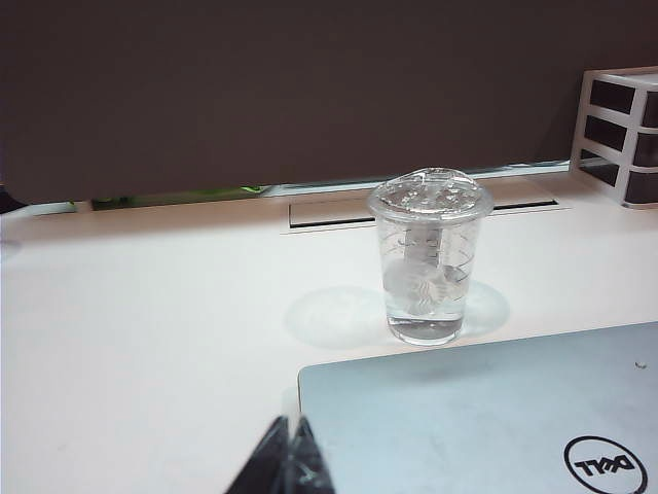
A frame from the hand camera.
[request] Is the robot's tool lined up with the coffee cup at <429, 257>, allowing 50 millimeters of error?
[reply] no
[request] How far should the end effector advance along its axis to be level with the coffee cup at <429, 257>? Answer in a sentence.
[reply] The axial distance from the jaws to the coffee cup at <429, 257> is 23.1 centimeters.
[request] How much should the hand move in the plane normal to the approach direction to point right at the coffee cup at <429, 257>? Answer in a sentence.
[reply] The gripper should go 7.4 centimeters to the right and 9.2 centimeters down.
